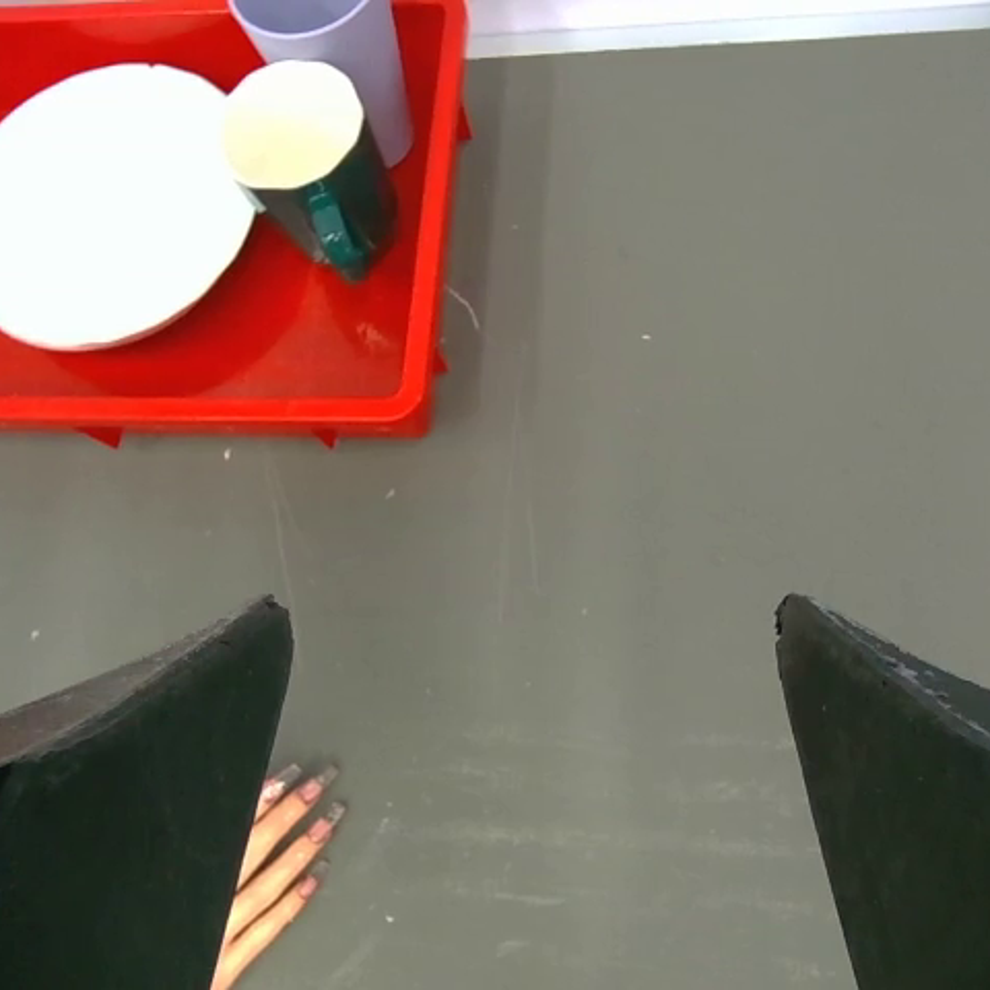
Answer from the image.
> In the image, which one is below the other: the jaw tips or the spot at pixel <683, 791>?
The spot at pixel <683, 791>
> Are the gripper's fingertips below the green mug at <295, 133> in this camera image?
Yes
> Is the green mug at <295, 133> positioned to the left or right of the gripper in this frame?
Left
